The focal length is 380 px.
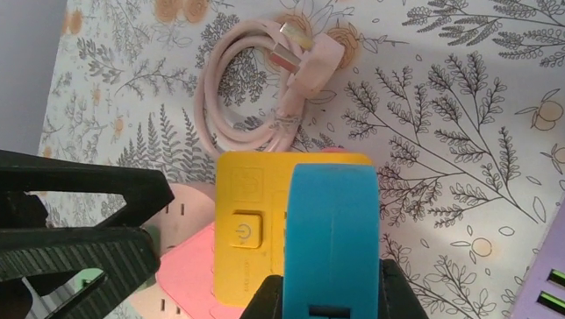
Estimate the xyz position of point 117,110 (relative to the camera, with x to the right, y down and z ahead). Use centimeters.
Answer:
(-16.5, -4.9, 38.5)

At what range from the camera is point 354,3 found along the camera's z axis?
0.22 m

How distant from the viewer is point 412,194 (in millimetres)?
199

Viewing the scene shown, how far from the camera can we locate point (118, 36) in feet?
1.28

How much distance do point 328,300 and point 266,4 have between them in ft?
0.78

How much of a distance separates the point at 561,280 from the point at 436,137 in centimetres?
8.5

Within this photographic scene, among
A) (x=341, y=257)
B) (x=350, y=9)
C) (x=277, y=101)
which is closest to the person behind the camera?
(x=341, y=257)

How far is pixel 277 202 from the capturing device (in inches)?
5.40

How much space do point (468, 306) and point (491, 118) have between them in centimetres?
9.3

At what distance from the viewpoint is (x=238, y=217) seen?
0.461 feet

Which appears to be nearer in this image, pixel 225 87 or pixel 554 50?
pixel 554 50

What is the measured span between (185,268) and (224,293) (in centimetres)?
7.9

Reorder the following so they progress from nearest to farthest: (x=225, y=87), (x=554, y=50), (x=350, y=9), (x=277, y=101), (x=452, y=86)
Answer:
(x=554, y=50), (x=452, y=86), (x=350, y=9), (x=277, y=101), (x=225, y=87)

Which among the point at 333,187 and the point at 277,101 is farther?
the point at 277,101

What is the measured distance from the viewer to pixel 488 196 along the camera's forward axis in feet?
0.58

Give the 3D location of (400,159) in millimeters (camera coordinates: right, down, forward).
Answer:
(65, 0, 203)

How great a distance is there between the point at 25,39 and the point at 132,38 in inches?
8.55

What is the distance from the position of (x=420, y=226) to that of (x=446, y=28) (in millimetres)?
104

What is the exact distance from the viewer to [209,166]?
0.30 meters

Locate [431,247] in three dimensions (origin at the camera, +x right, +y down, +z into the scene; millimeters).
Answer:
(78, 46, 192)

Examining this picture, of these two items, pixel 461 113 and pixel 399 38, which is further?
pixel 399 38

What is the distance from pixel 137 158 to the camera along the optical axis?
36.0 cm

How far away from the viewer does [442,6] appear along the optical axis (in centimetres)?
19.2
